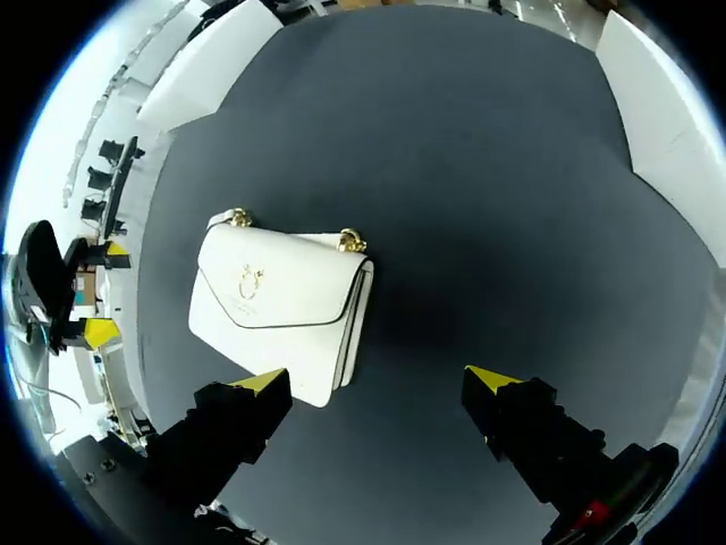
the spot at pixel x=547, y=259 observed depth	18.2 centimeters.
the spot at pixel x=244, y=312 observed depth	19.8 centimeters.
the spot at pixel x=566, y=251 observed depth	17.6 centimeters.
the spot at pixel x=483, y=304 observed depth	19.8 centimeters.
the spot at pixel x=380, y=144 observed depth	22.8 centimeters.
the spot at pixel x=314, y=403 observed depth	18.0 centimeters.
